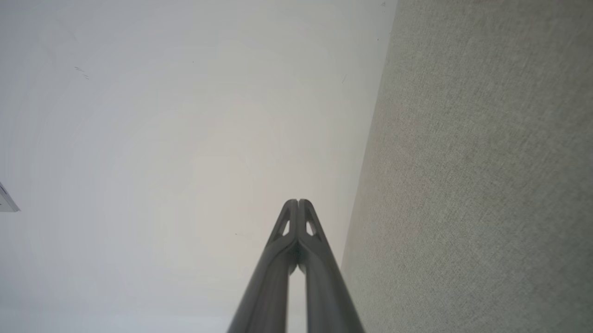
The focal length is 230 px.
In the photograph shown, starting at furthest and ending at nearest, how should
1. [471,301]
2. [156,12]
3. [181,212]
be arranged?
[181,212], [156,12], [471,301]

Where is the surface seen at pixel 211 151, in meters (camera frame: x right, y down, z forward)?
(-0.222, -0.039, 0.601)

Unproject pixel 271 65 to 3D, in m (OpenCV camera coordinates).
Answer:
(-0.055, -0.230, 0.524)

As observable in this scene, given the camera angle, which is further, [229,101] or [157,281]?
[157,281]

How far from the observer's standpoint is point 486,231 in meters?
0.145

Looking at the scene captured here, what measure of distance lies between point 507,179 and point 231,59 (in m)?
0.526

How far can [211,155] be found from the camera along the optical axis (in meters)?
0.607

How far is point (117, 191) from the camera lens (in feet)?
2.079

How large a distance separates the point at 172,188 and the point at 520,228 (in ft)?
2.305

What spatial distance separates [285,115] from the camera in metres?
0.576

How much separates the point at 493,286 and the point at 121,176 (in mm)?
769

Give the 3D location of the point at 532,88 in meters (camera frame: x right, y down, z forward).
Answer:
(0.125, -0.041, 0.114)

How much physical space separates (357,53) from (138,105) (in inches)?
20.89

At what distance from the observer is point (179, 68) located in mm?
507

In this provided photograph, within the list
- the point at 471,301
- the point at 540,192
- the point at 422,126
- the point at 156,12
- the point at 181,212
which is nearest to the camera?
the point at 540,192

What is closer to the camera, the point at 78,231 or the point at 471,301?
the point at 471,301

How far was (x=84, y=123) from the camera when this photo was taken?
1.786 ft

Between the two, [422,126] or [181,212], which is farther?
[181,212]

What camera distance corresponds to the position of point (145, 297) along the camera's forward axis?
32.83 inches

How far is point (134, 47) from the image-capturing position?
48.2cm

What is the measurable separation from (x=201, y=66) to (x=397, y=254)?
52.4 cm

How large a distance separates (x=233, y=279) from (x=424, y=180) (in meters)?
0.802

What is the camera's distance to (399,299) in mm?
251
